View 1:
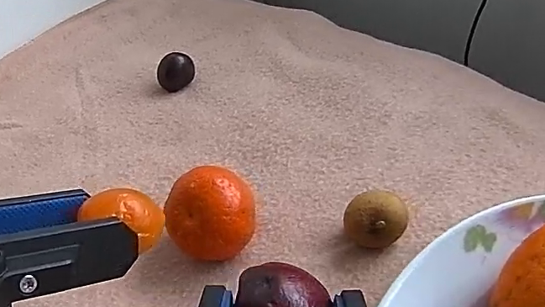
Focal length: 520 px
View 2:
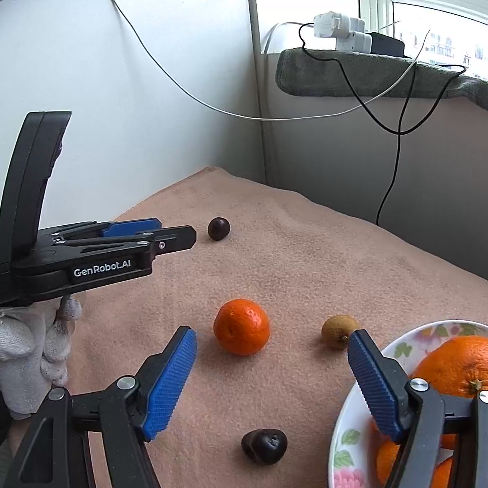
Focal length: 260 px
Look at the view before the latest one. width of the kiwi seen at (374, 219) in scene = 2.7 centimetres
